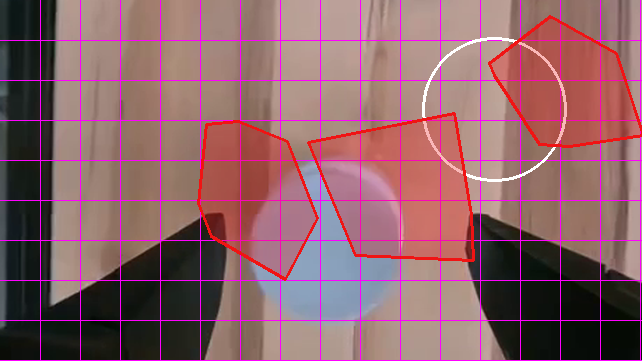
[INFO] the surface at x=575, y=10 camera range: 15.6 cm
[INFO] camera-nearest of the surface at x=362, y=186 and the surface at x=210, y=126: The surface at x=362, y=186
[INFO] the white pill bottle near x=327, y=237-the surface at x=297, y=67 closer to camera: The white pill bottle near x=327, y=237
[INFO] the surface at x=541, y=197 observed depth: 16.3 cm
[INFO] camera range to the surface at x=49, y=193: 19.1 cm
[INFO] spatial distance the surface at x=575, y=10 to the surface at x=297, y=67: 10.1 cm
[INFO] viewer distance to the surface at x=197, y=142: 18.0 cm
